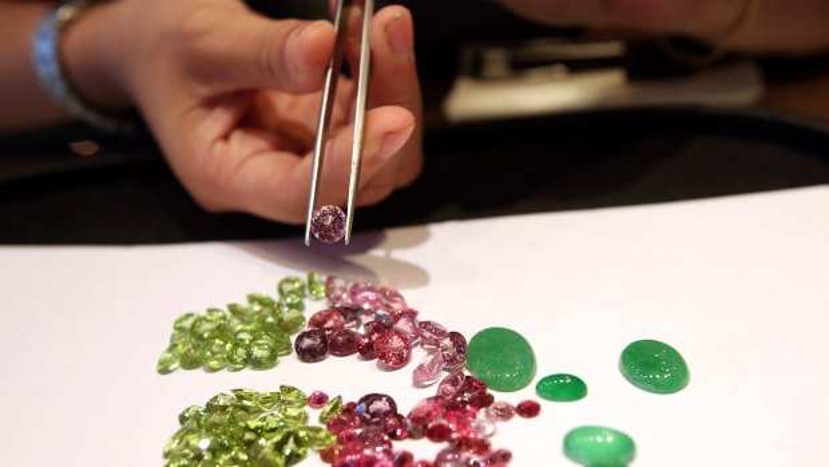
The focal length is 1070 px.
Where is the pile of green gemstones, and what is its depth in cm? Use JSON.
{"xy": [242, 331], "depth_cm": 29.6}
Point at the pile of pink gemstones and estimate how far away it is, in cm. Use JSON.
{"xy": [379, 332], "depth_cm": 29.5}
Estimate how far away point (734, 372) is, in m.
0.273
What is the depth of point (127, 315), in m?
0.314
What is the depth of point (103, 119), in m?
0.431
